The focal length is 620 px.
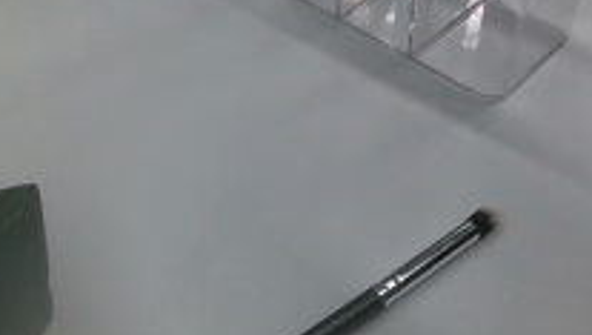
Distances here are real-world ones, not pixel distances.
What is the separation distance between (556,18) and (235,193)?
140mm

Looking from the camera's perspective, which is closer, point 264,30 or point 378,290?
point 378,290

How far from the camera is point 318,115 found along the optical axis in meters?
0.247

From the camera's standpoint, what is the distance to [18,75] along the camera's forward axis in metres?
0.279

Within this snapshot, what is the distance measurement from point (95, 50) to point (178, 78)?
0.158ft

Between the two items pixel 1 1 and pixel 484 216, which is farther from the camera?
pixel 1 1

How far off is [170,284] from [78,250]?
0.038 m

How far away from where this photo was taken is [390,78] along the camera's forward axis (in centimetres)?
25.8

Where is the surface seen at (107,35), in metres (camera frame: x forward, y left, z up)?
(0.293, 0.090, 0.062)

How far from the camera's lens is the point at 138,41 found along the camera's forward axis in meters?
0.288

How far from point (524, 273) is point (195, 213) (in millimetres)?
112

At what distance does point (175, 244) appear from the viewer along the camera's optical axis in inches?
8.40

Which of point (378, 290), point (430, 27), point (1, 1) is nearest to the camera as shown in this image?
point (378, 290)

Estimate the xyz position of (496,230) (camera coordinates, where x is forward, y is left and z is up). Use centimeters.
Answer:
(20.6, -6.6, -2.1)

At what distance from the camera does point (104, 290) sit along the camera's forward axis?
0.670 ft

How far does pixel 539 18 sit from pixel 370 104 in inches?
2.72

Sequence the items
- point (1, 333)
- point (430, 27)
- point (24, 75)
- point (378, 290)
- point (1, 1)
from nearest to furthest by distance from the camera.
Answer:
point (1, 333)
point (378, 290)
point (430, 27)
point (24, 75)
point (1, 1)

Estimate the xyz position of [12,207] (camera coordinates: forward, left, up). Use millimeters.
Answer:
(75, 34, -5)

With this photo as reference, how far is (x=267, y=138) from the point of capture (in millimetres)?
241

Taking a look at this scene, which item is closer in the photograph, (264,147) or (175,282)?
(175,282)

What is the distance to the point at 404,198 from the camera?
0.715ft

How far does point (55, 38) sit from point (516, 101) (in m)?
0.211

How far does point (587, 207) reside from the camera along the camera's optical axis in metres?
0.209
